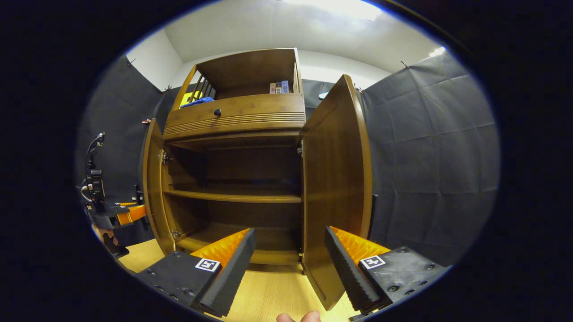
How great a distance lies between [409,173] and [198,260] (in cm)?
101.1

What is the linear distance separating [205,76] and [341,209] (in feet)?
3.464

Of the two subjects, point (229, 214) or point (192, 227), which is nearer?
point (192, 227)

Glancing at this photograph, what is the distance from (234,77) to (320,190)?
3.069 ft

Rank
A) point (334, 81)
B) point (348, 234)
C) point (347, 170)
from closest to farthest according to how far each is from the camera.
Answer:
point (348, 234) < point (347, 170) < point (334, 81)

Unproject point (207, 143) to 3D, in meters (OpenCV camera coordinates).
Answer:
(-0.327, -0.096, 0.520)

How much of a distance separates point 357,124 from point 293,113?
34.1cm

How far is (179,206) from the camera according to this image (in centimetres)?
48.2

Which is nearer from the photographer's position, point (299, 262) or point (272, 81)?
point (299, 262)

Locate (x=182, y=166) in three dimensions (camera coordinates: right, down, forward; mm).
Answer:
(-487, 11, 540)

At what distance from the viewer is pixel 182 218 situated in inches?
18.93

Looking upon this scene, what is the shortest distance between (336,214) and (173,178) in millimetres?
627

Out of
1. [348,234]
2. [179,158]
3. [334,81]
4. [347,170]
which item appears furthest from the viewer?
[334,81]

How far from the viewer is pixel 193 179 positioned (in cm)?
60.5

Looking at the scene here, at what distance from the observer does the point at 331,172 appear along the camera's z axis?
20.2 cm

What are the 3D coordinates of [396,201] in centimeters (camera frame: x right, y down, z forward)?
(72.2, 27.7, 71.6)

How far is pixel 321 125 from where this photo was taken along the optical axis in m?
0.235

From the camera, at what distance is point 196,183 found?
24.66 inches

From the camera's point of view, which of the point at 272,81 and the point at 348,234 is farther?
the point at 272,81

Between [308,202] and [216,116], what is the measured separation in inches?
17.23

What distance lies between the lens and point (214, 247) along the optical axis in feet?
0.297

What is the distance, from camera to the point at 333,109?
17.9cm

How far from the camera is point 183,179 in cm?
53.6
